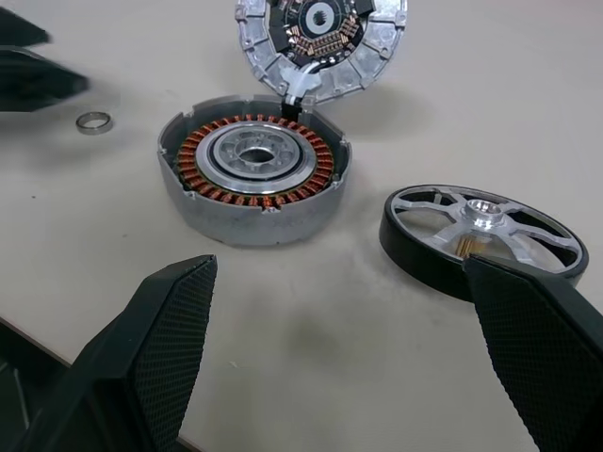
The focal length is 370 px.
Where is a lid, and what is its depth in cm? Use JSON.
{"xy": [318, 51], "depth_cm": 20.6}
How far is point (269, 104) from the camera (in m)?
0.214
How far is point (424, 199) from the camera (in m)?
0.193
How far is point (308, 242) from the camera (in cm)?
18.0
